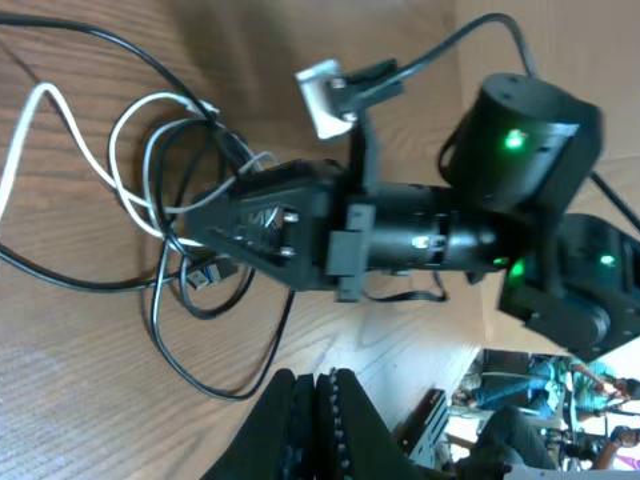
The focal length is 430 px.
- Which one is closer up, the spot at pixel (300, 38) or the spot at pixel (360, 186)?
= spot at pixel (360, 186)
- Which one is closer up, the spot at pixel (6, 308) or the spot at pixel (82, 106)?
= spot at pixel (6, 308)
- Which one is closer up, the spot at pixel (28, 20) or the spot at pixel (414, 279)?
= spot at pixel (28, 20)
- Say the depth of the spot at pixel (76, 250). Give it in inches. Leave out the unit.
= 9.8
